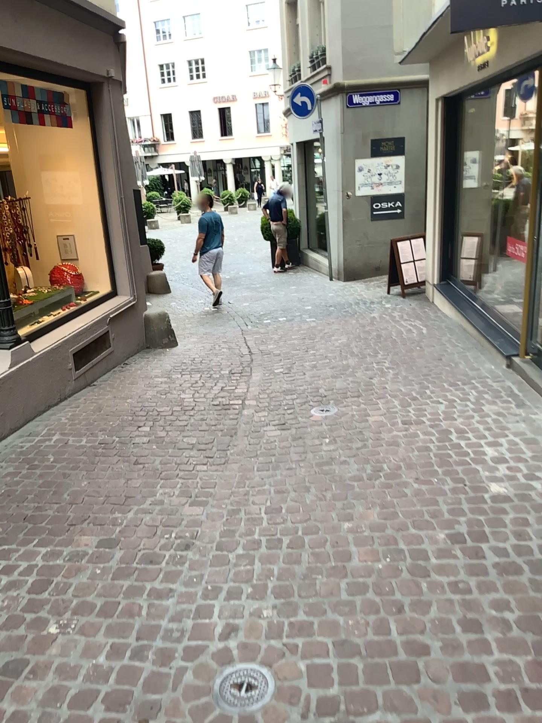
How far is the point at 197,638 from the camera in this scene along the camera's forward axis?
222 cm

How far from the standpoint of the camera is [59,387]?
15.9ft

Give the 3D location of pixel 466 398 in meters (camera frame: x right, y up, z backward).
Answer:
(1.47, -0.33, -4.49)

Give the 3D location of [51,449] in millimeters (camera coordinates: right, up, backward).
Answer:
(-1472, -642, -4035)

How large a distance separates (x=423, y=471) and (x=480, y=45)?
2290 millimetres

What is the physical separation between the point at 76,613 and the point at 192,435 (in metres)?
1.91

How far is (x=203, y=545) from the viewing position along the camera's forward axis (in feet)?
9.28

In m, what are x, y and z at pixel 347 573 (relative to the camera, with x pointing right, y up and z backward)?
(0.33, -0.92, -2.53)

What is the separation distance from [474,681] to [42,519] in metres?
2.19

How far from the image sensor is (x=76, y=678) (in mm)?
2062

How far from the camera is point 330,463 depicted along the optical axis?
3639 mm

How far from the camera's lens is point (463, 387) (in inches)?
186

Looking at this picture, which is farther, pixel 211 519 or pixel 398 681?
pixel 211 519

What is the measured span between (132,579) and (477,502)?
1.70m

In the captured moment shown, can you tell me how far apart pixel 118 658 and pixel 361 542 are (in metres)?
1.16

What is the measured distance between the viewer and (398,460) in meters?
3.58

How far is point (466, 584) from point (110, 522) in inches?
68.0

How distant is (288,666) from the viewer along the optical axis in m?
2.05

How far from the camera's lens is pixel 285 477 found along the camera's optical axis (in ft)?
11.5
